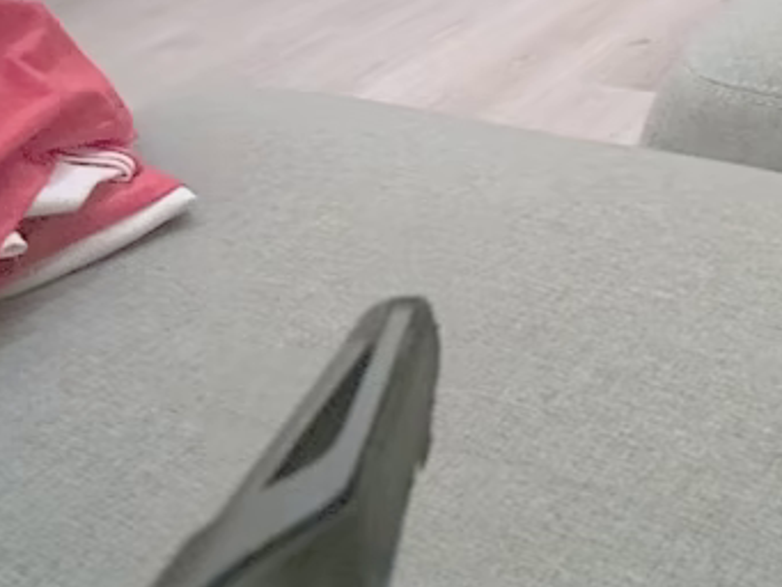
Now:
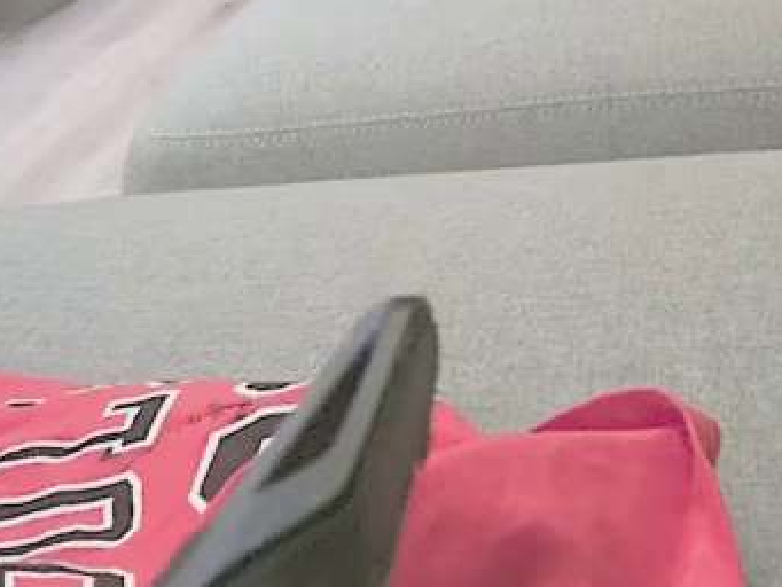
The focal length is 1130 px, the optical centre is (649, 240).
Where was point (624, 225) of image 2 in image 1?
out of view
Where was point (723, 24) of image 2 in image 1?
out of view
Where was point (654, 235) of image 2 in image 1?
out of view
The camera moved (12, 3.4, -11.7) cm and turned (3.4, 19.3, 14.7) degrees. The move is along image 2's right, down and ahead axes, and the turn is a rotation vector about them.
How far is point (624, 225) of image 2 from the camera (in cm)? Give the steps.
Match in image 1: out of view, so can't triangulate
Depth by eye ≈ 44.9 cm
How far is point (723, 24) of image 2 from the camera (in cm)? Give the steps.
Match in image 1: out of view, so can't triangulate
Depth by eye ≈ 71.7 cm
